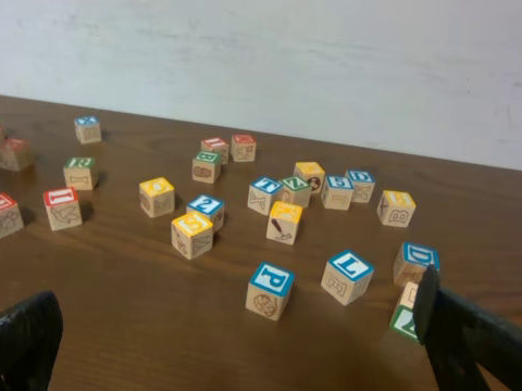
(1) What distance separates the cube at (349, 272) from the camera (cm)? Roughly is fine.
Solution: roughly 30 centimeters
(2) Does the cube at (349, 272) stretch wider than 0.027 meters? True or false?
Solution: true
